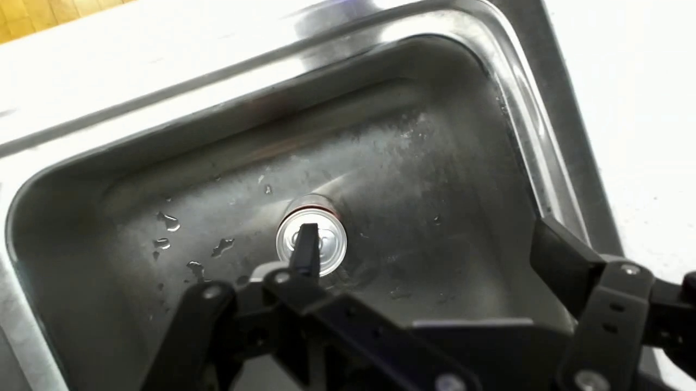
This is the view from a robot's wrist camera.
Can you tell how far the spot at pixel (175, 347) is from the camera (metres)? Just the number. 0.088
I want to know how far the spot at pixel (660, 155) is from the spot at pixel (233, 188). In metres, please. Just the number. 0.359
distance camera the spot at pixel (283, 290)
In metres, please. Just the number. 0.110
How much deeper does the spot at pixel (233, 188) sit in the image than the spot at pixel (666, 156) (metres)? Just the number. 0.087
